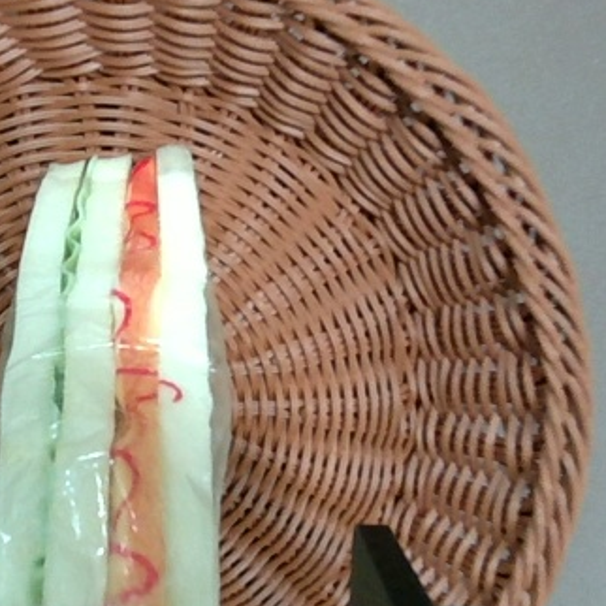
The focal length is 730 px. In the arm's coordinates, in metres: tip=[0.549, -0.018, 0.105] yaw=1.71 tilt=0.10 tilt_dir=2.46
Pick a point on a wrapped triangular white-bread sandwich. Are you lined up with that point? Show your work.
Wrapped triangular white-bread sandwich: pixel (110, 445)
Spot straight below the gripper: (143, 535)
Error right in the image: about -0.007 m
Error up in the image: about 0.021 m
Image right, in the arm's axes = (cos(yaw), sin(yaw)) = (cos(1.71), sin(1.71)) = (-0.139, 0.990)
Image up, in the arm's axes = (-sin(yaw), cos(yaw)) = (-0.990, -0.139)
Move = error right * image right + error up * image up = -0.007 * (-0.139, 0.990) + 0.021 * (-0.990, -0.139) = (-0.020, -0.010) m
New position = tip + move = (0.549, -0.018) + (-0.020, -0.010) = (0.529, -0.028) m
Distance to move = sqrt((-0.020)^2 + (-0.010)^2) = 0.022 m
Lined up (within 0.02 m)? 0.022 >= 0.02, so no
